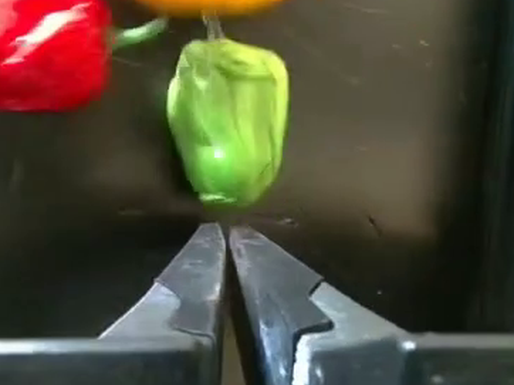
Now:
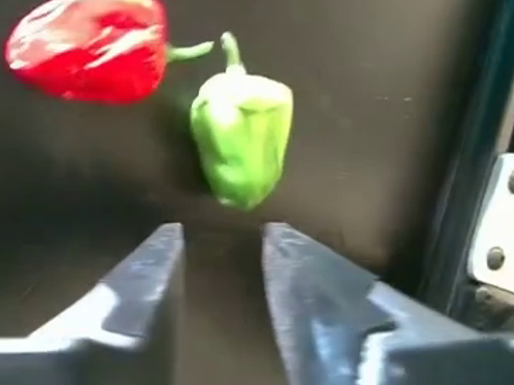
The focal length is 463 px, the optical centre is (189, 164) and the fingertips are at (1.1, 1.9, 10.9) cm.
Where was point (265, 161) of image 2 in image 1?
[259, 142]
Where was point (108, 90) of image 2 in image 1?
[45, 89]
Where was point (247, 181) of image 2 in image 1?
[240, 170]
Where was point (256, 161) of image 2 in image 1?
[247, 144]
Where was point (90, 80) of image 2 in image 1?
[16, 80]
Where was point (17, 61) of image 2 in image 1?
out of view
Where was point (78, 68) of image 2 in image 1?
out of view
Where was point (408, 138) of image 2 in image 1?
[436, 89]
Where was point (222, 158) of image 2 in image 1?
[206, 144]
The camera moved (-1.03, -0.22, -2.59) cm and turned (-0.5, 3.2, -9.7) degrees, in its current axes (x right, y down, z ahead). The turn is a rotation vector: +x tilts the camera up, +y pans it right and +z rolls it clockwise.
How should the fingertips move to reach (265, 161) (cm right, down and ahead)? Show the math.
Same point in image 1: (259, 142)
Lens distortion: small
Corrected for the turn = (259, 142) rotated by (0.5, -3.2, 9.7) degrees = (236, 148)
Shift in x = 236 - 265 = -29 px
Pixels from centre = 236 - 189 = 47 px
Depth = (focal length * move right - pixels from centre * move ahead) / shift = (463 * (-1.03) - 47 * (-2.59)) / (-29) = (-476.89 - (-121.73)) / (-29) = -355.16 / (-29) = 12.2 cm
Right of the camera = (x - centre x) * depth / focal length = (265 - 189) * 12.2 / 463 = 2.0 cm
Down from the camera = (y - centre y) * depth / focal length = (161 - 164) * 12.2 / 463 = -0.1 cm
From the fingertips = (right, down, depth) - fingertips = (2.0, -0.1, 12.2) - (1.1, 1.9, 10.9) = (0.9, -2.0, 1.3) cm
If I closed now, would that point be between the fingertips? no
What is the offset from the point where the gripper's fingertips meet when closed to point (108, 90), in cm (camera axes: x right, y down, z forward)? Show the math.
Same point in image 1: (45, 89)
Lens distortion: small
Corrected for the turn = (45, 89) rotated by (0.5, -3.2, 9.7) degrees = (31, 58)
Shift in x = 31 - 108 = -77 px
Pixels from centre = 31 - 189 = -158 px
Depth = (focal length * move right - pixels from centre * move ahead) / shift = (463 * (-1.03) - (-158) * (-2.59)) / (-77) = (-476.89 - 409.22) / (-77) = -886.11 / (-77) = 11.5 cm
Right of the camera = (x - centre x) * depth / focal length = (108 - 189) * 11.5 / 463 = -2.0 cm
Down from the camera = (y - centre y) * depth / focal length = (90 - 164) * 11.5 / 463 = -1.8 cm
From the fingertips = (right, down, depth) - fingertips = (-2.0, -1.8, 11.5) - (1.1, 1.9, 10.9) = (-3.1, -3.7, 0.6) cm
If I closed now, would that point be between the fingertips? no
